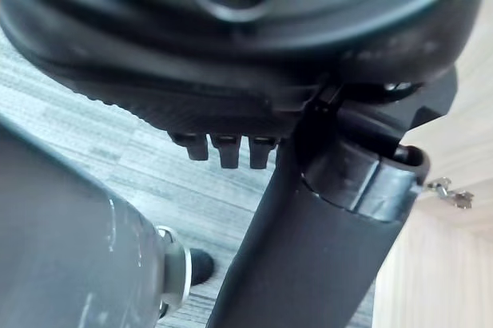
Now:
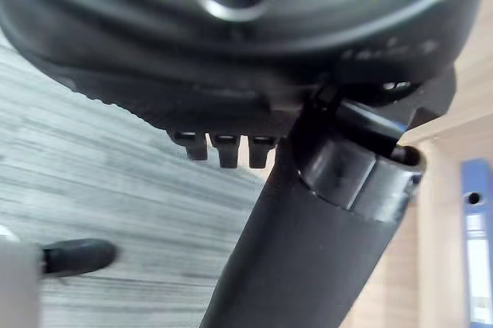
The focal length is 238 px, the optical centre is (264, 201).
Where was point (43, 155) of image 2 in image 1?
[154, 157]
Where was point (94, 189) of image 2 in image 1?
[198, 195]
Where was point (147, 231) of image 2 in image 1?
hidden
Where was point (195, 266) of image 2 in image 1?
hidden
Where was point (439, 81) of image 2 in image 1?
on the gripper
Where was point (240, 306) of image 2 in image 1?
on the gripper
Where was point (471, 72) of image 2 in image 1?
out of view
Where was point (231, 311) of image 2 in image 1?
on the gripper
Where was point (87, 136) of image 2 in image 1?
hidden
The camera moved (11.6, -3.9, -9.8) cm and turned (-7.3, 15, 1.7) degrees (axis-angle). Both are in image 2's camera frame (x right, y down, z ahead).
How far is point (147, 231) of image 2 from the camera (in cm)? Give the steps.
In image 1: hidden, so can't triangulate
Depth ≈ 56.4 cm
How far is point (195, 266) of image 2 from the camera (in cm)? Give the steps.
In image 1: hidden, so can't triangulate
Depth ≈ 61.0 cm
